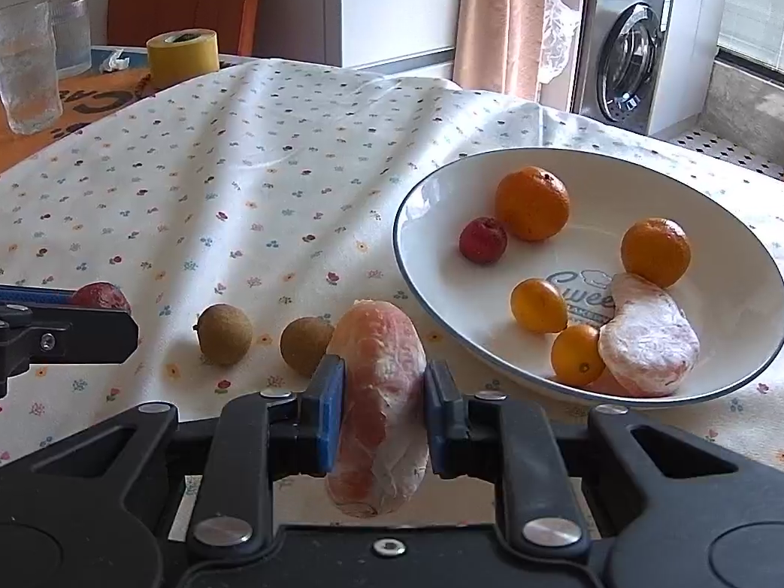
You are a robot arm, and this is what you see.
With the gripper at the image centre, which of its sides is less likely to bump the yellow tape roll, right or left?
right
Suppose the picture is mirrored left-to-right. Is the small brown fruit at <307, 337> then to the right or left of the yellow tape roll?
left
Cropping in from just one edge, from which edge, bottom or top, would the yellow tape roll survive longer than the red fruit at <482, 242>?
bottom
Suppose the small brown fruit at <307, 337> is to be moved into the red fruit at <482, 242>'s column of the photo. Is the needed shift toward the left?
no
